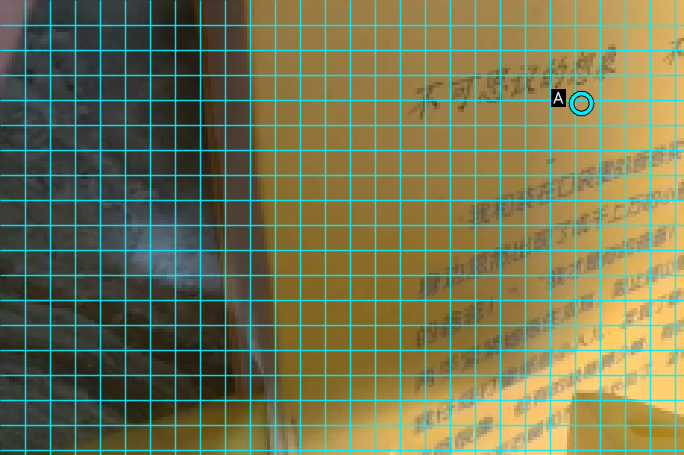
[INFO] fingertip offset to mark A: 2.1 centimetres right / 4.1 centimetres up / 1.6 centimetres forward.
